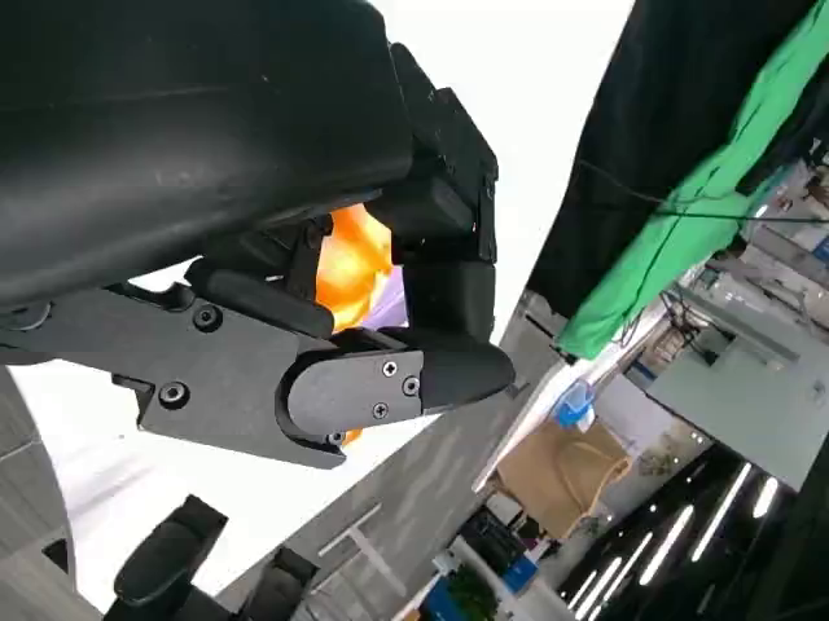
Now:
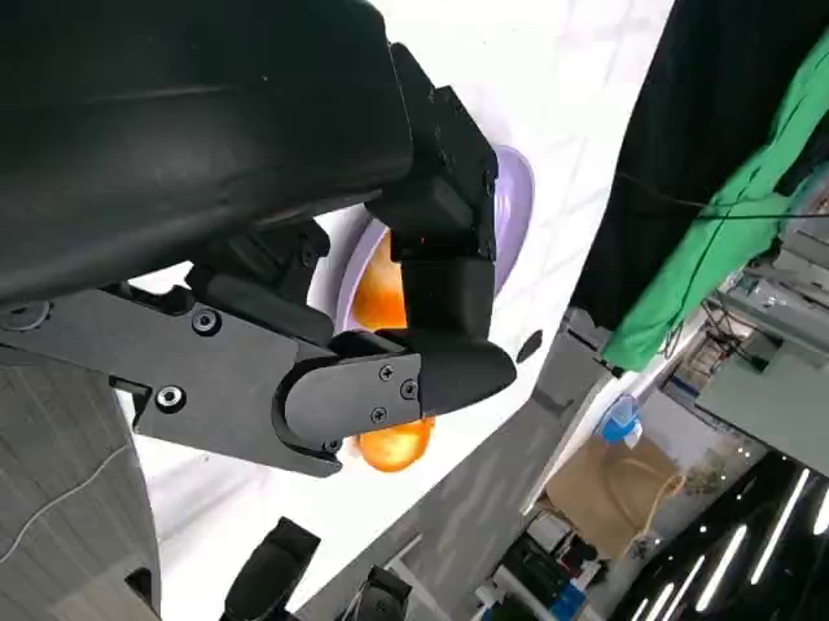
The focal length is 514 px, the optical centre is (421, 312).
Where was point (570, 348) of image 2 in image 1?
[528, 333]
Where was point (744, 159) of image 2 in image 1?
[702, 158]
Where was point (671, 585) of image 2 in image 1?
[619, 559]
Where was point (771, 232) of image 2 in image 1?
[731, 230]
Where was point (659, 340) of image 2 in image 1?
[613, 331]
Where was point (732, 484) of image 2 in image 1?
[683, 468]
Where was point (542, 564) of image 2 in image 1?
[498, 536]
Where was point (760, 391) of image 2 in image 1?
[709, 384]
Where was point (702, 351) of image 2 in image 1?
[666, 338]
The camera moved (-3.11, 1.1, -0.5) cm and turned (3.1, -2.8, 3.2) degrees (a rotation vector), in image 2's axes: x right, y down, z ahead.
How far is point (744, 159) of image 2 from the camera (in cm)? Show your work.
Same point in image 1: (702, 158)
Lens distortion: small
With the camera's turn undone = (702, 158) rotated by (-3.1, 2.8, -3.2) degrees = (722, 168)
Parallax in x = 722 - 744 = -22 px
Pixels from centre = 722 - 421 = 301 px
Depth = (focal length × move right - pixels from centre × move ahead) / parallax = (514 × (-3.11) - 301 × (-0.5)) / (-22) = (-1598.54 - (-150.5)) / (-22) = -1448.04 / (-22) = 65.8 cm
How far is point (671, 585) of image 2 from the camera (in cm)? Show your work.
Same point in image 1: (619, 559)
Lens distortion: small
With the camera's turn undone = (619, 559) rotated by (-3.1, 2.8, -3.2) degrees = (670, 587)
Parallax in y = 587 - 585 = 2 px, too small to triangulate
Estimated depth ≈ 472.8 cm
